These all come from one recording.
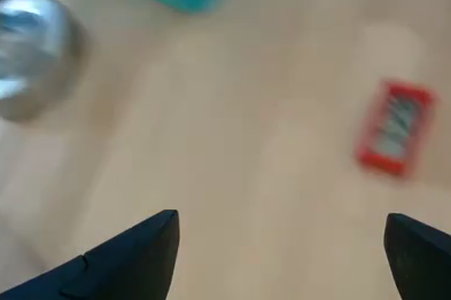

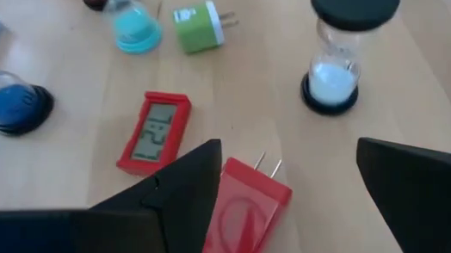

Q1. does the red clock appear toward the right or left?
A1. left

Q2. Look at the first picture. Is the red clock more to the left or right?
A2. right

